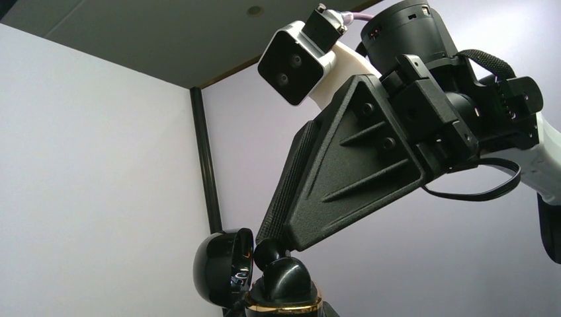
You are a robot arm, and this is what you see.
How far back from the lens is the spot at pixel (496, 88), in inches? 8.4 in.
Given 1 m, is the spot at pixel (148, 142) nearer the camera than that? Yes.
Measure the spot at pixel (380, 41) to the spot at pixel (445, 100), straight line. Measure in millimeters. 89 mm.
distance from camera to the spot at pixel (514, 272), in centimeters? 56.3 cm.
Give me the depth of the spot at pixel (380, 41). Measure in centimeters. 22.0 cm.
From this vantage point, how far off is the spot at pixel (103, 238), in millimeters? 627 mm.
